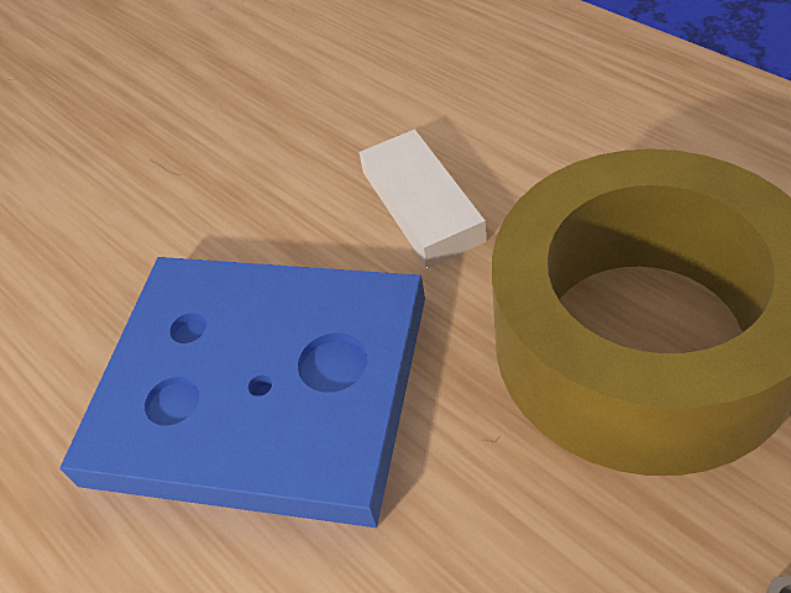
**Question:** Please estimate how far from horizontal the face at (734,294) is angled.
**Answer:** 90 deg

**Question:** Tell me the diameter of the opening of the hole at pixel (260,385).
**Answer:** 0.9cm

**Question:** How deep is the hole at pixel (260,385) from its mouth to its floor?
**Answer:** 0.7cm

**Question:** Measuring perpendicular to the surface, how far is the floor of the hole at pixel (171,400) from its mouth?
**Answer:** 0.4cm

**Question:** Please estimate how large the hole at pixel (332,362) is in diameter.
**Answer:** 2.7cm

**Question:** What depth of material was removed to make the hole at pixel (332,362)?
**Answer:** 0.5cm

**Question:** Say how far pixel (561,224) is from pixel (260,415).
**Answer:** 13.3cm

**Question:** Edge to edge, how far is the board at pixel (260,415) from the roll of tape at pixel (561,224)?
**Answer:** 3.2cm

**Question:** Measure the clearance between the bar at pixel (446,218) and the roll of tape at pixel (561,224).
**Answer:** 2.4cm

